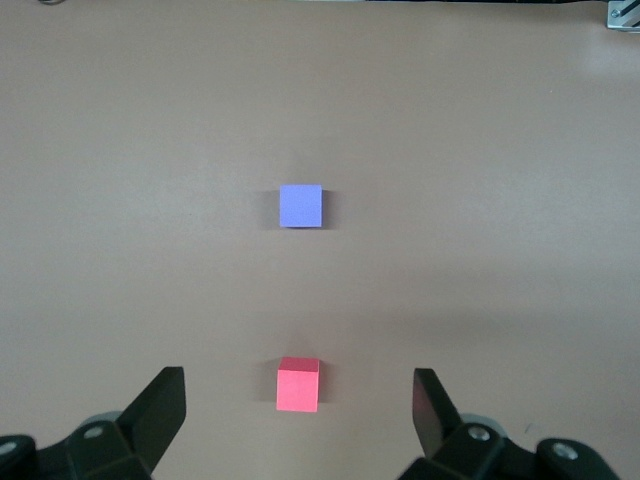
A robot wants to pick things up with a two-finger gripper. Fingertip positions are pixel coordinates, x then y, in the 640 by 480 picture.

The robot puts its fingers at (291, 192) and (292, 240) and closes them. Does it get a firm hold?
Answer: No

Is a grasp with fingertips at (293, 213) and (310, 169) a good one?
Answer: No

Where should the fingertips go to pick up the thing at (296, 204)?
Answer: [[276, 207], [328, 207]]

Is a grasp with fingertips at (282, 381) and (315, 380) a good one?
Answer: No

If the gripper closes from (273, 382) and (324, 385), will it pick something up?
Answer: Yes

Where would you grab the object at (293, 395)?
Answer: [[272, 381], [324, 384]]

